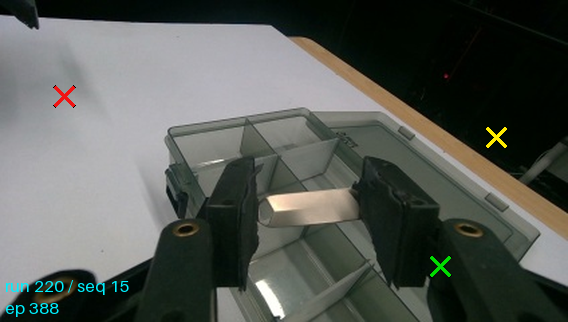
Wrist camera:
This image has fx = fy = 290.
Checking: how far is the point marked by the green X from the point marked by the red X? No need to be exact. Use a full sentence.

Going straight from the point marked by the green X to the point marked by the red X covers 1 ft.

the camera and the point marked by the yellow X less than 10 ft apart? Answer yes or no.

Yes

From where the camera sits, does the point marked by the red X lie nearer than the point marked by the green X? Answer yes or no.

No

